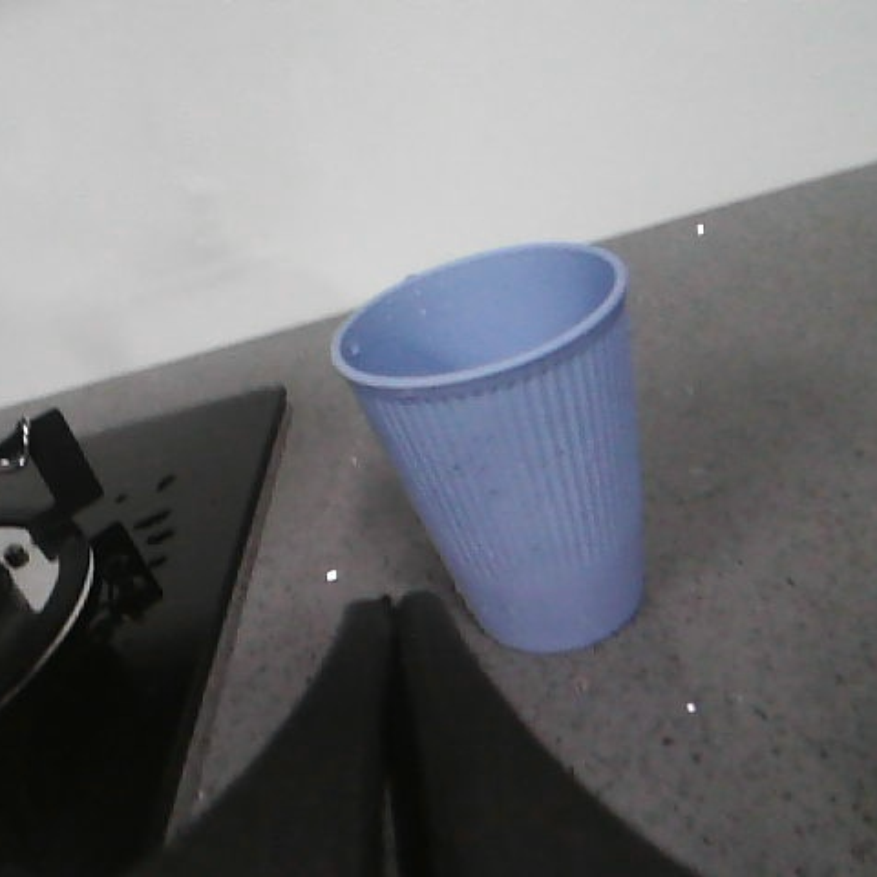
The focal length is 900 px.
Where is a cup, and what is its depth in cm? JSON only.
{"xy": [519, 311], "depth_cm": 27.7}
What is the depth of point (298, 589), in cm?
33.9
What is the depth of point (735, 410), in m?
0.36
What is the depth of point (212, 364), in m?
0.57
